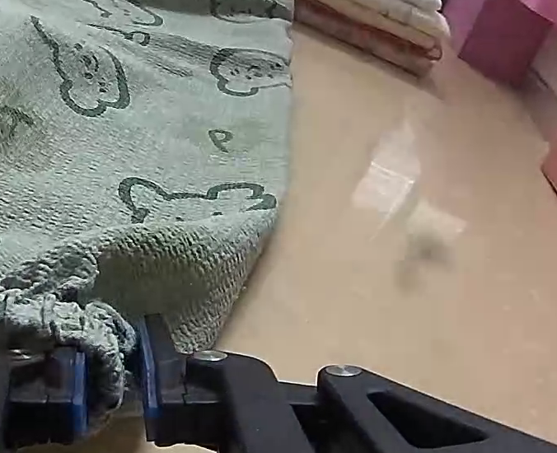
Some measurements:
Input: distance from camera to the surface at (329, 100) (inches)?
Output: 15.3
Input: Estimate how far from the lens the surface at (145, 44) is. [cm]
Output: 31.5
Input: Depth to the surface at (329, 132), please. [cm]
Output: 35.1
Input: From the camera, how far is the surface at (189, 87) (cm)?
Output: 28.8
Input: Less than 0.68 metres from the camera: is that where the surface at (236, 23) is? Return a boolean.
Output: true
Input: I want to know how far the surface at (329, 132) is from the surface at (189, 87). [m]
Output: 0.096
